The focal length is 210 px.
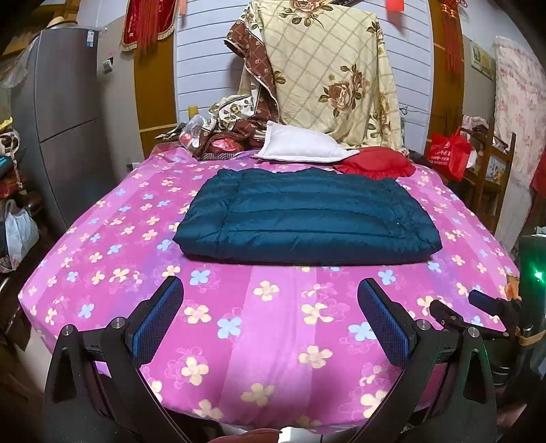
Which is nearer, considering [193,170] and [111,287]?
[111,287]

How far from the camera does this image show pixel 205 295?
32.3 cm

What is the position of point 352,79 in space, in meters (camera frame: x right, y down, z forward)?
(0.454, -0.797, 0.896)

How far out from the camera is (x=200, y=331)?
267 millimetres

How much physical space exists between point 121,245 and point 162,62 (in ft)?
4.28

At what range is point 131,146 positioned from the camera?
1.32 meters

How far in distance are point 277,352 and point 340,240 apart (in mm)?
211

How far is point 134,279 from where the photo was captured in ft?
1.10

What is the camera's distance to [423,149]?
1.20 metres

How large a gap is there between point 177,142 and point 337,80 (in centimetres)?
95.3

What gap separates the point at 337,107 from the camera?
38.89 inches

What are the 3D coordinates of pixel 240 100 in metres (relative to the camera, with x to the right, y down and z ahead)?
(-0.168, -0.697, 1.034)

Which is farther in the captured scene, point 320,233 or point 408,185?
point 408,185

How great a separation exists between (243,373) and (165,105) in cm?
151.6

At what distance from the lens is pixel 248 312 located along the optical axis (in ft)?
0.99

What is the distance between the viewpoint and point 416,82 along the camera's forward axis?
94.0 centimetres

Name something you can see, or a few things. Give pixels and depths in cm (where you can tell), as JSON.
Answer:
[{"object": "red bag", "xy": [450, 153]}, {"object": "white pillow", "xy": [300, 147], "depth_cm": 85.4}, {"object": "red cushion", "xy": [375, 164], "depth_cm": 75.5}, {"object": "grey fridge", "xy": [61, 119]}, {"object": "pink flowered bed", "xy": [273, 341], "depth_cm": 26.0}, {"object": "heaped floral quilt", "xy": [324, 68], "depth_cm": 90.2}]
